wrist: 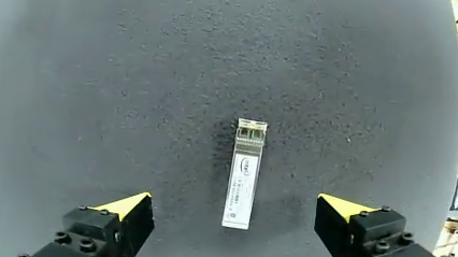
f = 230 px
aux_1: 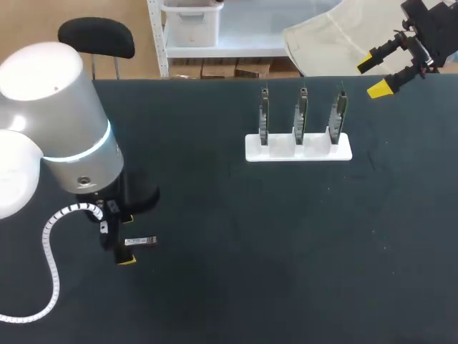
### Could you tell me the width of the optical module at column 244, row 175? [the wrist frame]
1.4cm

